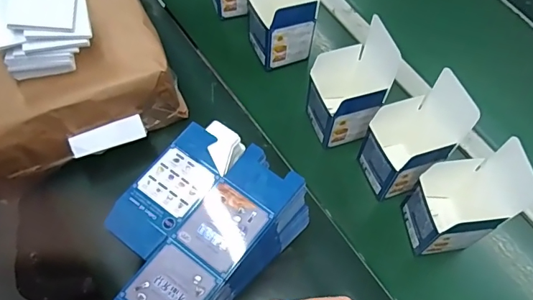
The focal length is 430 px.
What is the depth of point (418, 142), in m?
0.534
